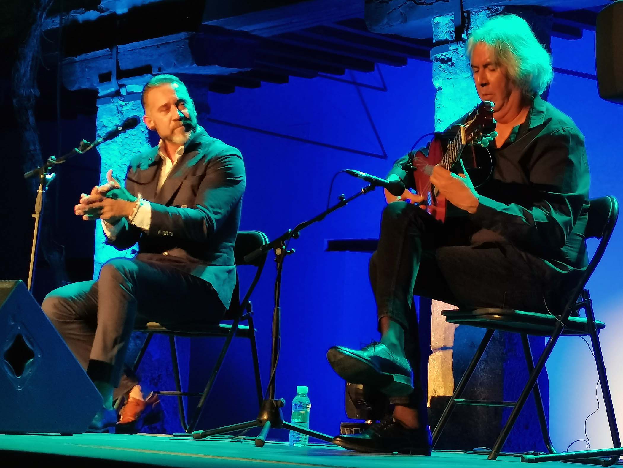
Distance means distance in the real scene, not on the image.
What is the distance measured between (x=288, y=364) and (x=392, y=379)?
9.53m

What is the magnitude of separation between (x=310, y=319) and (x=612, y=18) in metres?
11.0

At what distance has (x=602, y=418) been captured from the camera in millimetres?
9530

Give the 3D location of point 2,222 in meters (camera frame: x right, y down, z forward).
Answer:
(-2.63, -0.10, 13.84)

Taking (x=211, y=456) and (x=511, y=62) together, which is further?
(x=511, y=62)

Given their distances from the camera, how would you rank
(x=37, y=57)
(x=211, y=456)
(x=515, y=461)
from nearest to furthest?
(x=211, y=456)
(x=515, y=461)
(x=37, y=57)

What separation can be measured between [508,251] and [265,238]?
90.1 inches

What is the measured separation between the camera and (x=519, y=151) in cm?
482

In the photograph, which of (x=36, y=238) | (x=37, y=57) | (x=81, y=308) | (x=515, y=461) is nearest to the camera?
(x=515, y=461)

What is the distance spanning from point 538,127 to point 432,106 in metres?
8.51

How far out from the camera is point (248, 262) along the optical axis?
19.9ft

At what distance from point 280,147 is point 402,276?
983 centimetres

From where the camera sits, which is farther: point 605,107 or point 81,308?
point 605,107

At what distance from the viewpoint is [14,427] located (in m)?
4.16

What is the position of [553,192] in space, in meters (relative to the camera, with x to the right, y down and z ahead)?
(0.69, -0.12, 4.62)

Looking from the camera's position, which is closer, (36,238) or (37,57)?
(36,238)

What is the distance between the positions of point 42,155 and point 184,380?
396cm

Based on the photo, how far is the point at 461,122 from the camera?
494 cm

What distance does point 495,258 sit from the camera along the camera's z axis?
15.0ft

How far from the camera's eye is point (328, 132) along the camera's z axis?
14.3m

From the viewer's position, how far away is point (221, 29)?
10.2 metres

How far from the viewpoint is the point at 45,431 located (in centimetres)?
436

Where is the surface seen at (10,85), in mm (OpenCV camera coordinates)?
(-2571, -1268, 13882)
